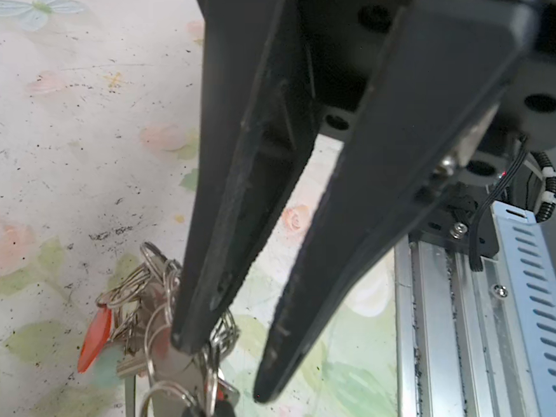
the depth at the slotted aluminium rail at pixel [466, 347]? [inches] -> 13.1 in
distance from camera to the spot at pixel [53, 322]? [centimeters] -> 25.6 cm
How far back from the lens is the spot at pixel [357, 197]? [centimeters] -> 8.1 cm
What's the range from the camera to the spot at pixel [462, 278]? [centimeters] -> 36.7 cm
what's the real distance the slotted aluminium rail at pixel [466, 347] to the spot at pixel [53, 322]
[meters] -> 0.283 m
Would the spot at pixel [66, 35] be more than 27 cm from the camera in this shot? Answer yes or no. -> yes
